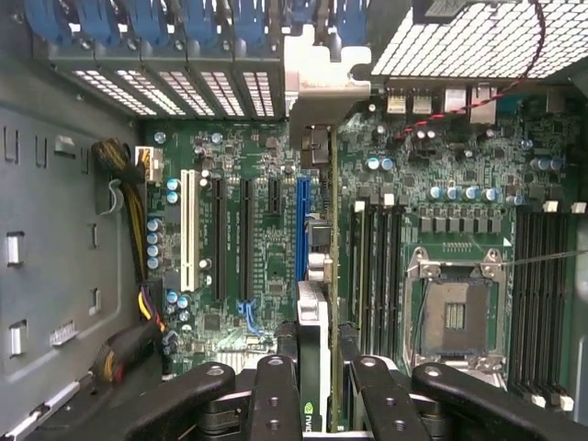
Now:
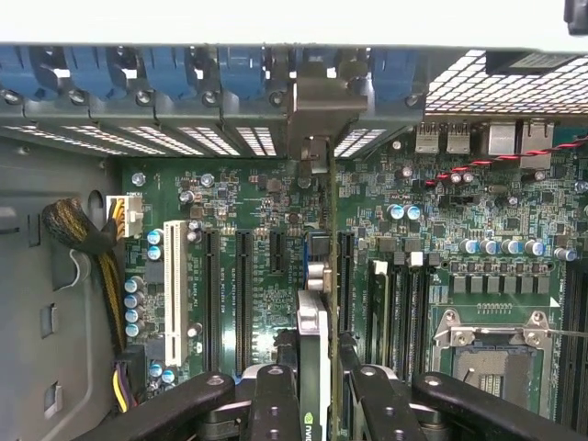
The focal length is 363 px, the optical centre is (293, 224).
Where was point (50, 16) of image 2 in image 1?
out of view
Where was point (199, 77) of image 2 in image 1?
[218, 32]
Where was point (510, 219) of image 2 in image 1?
[468, 171]
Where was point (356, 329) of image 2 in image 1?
[340, 264]
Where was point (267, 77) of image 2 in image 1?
[266, 32]
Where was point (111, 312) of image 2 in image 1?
[136, 248]
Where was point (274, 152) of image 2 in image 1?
[271, 111]
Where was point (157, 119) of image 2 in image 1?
[188, 62]
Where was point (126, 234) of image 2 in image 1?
[150, 178]
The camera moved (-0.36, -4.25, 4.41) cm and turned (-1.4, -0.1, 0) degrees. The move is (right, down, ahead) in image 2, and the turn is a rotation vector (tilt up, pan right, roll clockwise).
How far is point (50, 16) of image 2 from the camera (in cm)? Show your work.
Match in image 1: out of view, so can't triangulate
Depth by eye: about 6.7 cm
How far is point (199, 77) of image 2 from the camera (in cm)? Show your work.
Match in image 1: (218, 32)
Lens distortion: small
Corrected for the turn = (218, 32) rotated by (1.4, 0.1, 0) degrees = (218, 21)
Disparity in y = 21 - 77 = -56 px
Pixels from centre = 21 - 224 = -203 px
Depth = (focal length * move down - pixels from centre * move ahead) / disparity = (363 * (-4.25) - (-203) * 4.41) / (-56) = (-1542.75 - (-895.23)) / (-56) = -647.52 / (-56) = 11.6 cm
